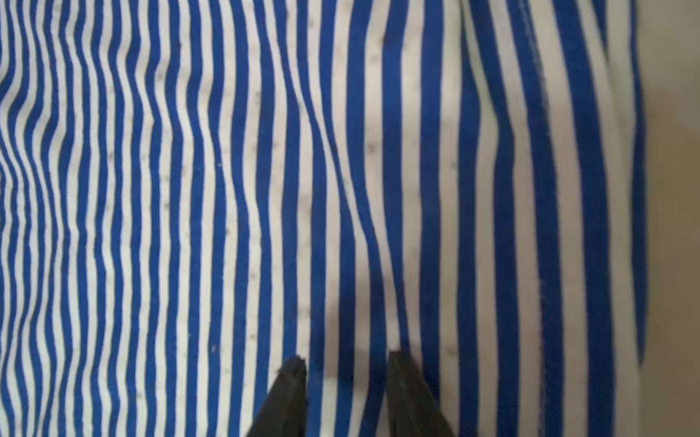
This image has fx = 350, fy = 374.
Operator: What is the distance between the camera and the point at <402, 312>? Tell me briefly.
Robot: The camera is 0.097 metres from the point at <402, 312>.
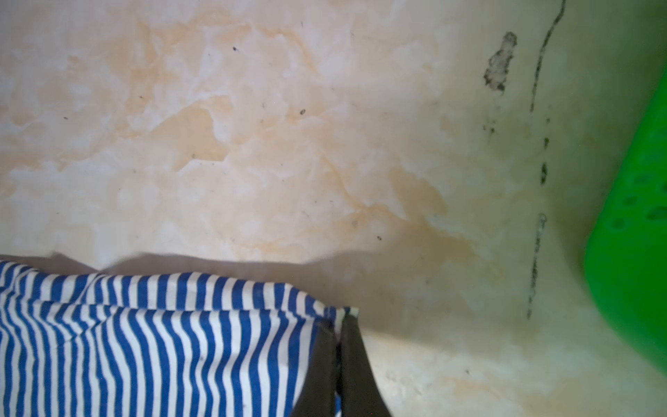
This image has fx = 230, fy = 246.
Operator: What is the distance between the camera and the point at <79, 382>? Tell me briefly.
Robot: The camera is 0.132 metres from the point at <79, 382>.
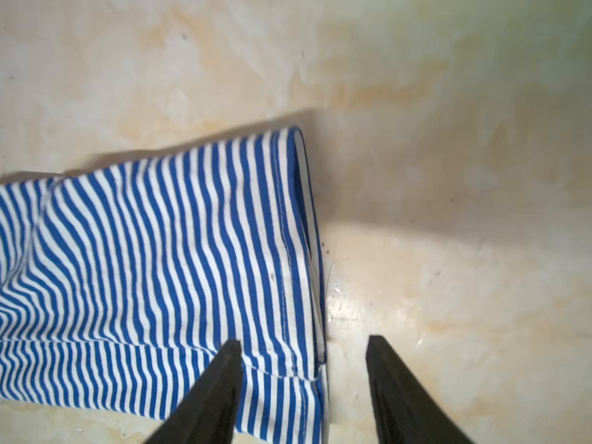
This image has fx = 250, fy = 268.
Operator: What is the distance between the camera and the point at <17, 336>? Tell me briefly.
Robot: The camera is 0.216 metres from the point at <17, 336>.
